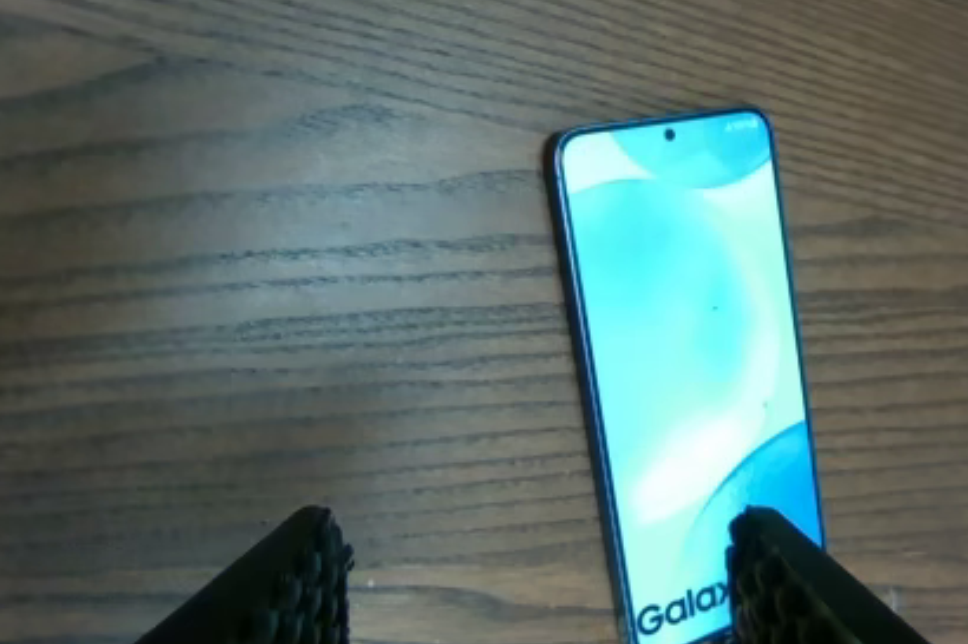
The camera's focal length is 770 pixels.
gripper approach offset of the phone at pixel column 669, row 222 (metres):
0.139
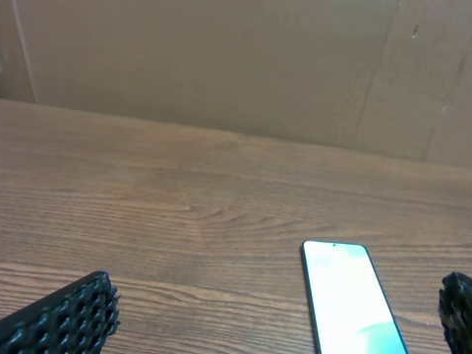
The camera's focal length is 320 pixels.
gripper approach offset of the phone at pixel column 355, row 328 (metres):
0.119
